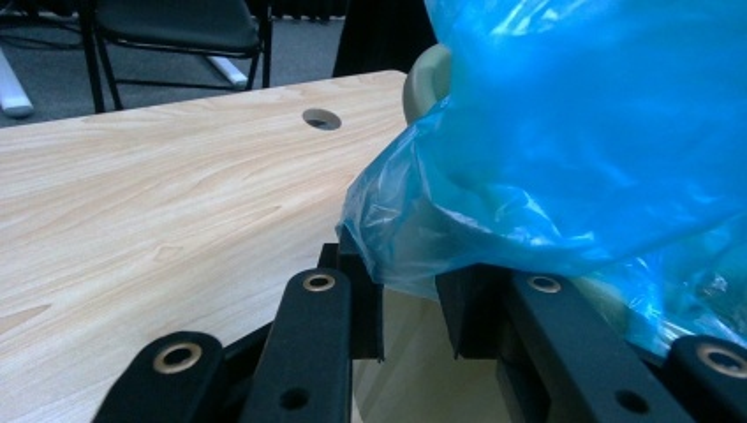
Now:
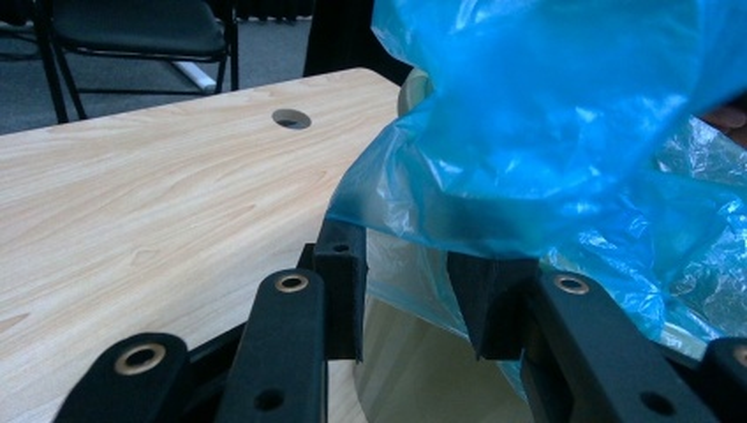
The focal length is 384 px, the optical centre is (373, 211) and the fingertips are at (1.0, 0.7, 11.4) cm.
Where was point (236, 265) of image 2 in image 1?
[259, 265]
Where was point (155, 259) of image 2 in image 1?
[179, 256]
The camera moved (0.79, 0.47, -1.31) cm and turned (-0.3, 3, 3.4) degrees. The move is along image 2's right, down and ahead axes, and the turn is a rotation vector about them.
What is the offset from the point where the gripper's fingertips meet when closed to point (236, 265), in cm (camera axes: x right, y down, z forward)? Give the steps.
Same point in image 1: (259, 265)
Lens distortion: small
With the camera's turn undone = (259, 265) rotated by (0.3, -3, -3.4) degrees = (240, 271)
Parallax in y = 271 - 265 = 6 px, too small to triangulate
Depth by eye ≈ 30.7 cm
Right of the camera = (x - centre x) · depth / focal length = (236 - 373) · 30.7 / 384 = -11.0 cm
Down from the camera = (y - centre y) · depth / focal length = (265 - 211) · 30.7 / 384 = 4.3 cm
Offset = (right, down, depth) - fingertips = (-11.0, 4.3, 30.7) - (1.0, 0.7, 11.4) = (-12.0, 3.6, 19.3) cm
If I closed now, would that point be between the fingertips? no
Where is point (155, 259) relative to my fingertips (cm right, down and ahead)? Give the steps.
Same point in image 1: (179, 256)
Lens distortion: small
With the camera's turn undone = (179, 256) rotated by (0.3, -3, -3.4) degrees = (156, 268)
Parallax in y = 268 - 259 = 9 px, too small to triangulate
Depth by eye ≈ 29.0 cm
Right of the camera ≈ -16.6 cm
Down from the camera ≈ 3.7 cm
Offset = (right, down, depth) - fingertips = (-16.6, 3.7, 29.0) - (1.0, 0.7, 11.4) = (-17.6, 3.0, 17.6) cm
If I closed now, would that point be between the fingertips? no
